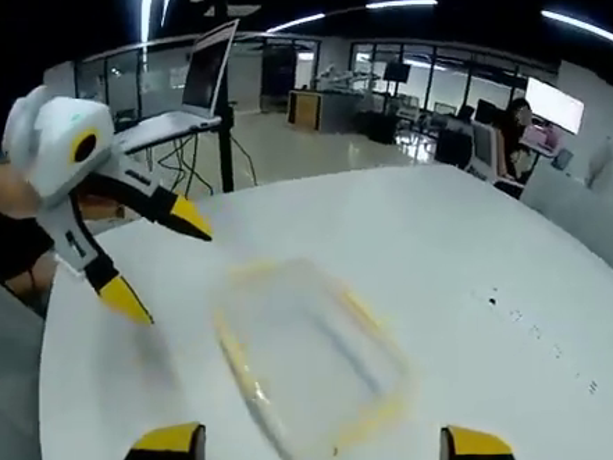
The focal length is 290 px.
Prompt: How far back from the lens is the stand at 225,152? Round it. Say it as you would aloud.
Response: eighty-two centimetres

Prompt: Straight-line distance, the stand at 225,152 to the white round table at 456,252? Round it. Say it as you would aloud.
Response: sixty-seven centimetres

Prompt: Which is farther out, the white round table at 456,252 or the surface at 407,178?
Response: the surface at 407,178

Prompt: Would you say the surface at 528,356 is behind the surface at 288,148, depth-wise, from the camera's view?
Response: no

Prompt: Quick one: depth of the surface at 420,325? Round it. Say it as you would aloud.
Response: thirty-one centimetres

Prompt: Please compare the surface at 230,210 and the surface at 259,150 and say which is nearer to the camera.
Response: the surface at 230,210

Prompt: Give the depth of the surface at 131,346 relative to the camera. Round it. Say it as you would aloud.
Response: twenty-six centimetres

